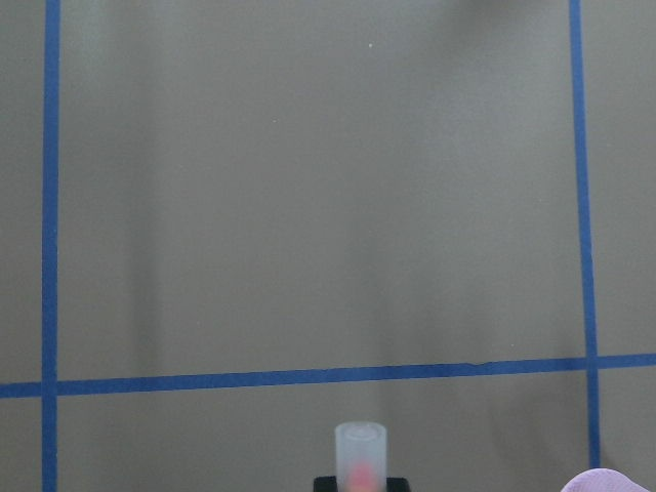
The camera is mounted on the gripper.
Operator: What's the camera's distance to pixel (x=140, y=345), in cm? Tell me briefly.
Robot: Pixel (x=140, y=345) is at a depth of 33.5 cm.
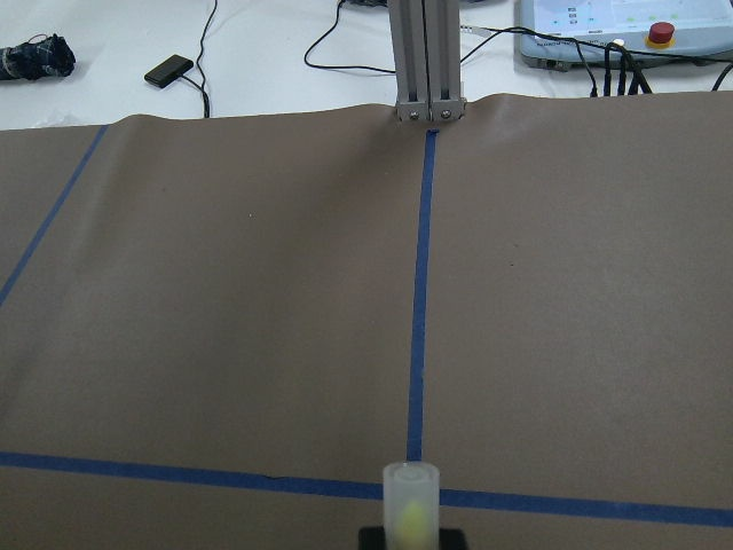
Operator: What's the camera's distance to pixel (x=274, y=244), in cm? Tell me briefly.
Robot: Pixel (x=274, y=244) is at a depth of 49.0 cm.
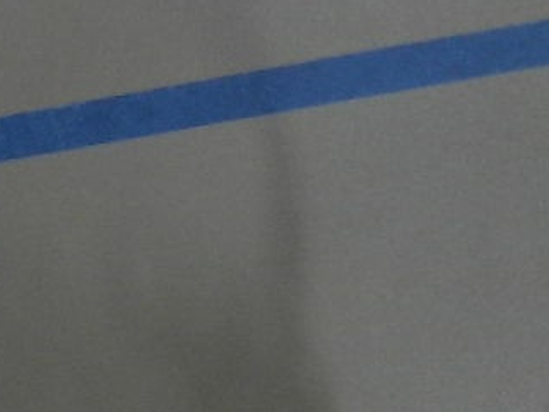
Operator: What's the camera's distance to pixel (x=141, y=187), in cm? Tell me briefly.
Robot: Pixel (x=141, y=187) is at a depth of 17.6 cm.
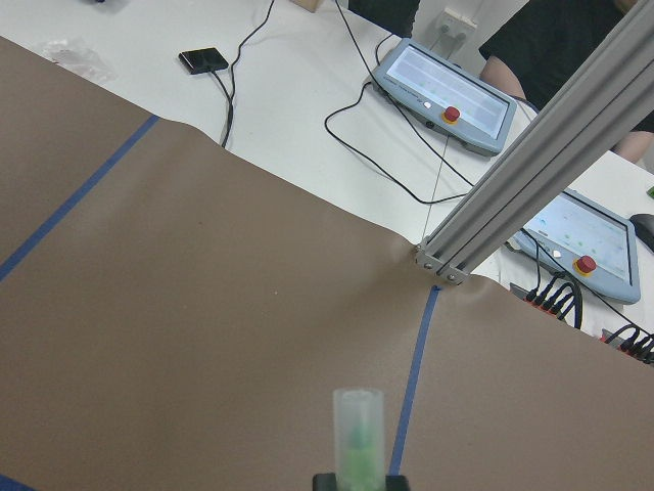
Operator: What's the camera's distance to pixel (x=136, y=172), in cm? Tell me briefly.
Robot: Pixel (x=136, y=172) is at a depth of 53.0 cm.
